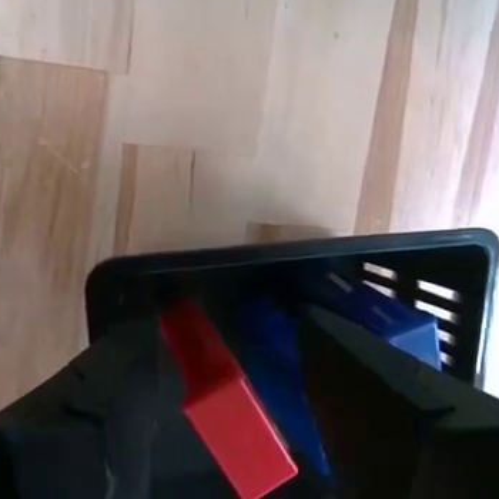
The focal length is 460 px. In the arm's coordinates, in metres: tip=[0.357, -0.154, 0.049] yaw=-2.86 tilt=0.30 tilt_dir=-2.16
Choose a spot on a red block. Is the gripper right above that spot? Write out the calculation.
Red block: at (223, 408)
Spot straight below the gripper: (192, 274)
Gap right in the picture ≈ -0.005 m, after correcting for the viewing angle (in raw pixels, the point is right of the landing spot)
Gap up in the picture ≈ -0.018 m
Picture right, in the arm's axes = (cos(yaw), sin(yaw)) = (cos(-2.86), sin(-2.86)) = (-0.961, -0.278)
Picture up, in the arm's axes = (-sin(yaw), cos(yaw)) = (0.278, -0.961)
Move = gap right * picture right + gap up * picture up = -0.005 * (-0.961, -0.278) + (-0.018) * (0.278, -0.961) = (0.000, 0.019) m
New position = tip + move = (0.357, -0.154) + (0.000, 0.019) = (0.357, -0.135) m
Length of the move = sqrt(0.000^2 + 0.019^2) = 0.019 m
Lined up (within 0.02 m)? 0.019 < 0.02, so yes
